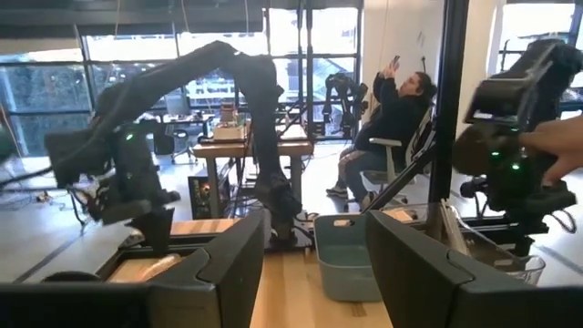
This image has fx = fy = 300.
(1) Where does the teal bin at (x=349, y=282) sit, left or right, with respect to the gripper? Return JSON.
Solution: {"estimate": "right"}
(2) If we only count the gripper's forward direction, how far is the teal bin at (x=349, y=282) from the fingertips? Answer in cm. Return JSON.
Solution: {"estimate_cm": 30.1}
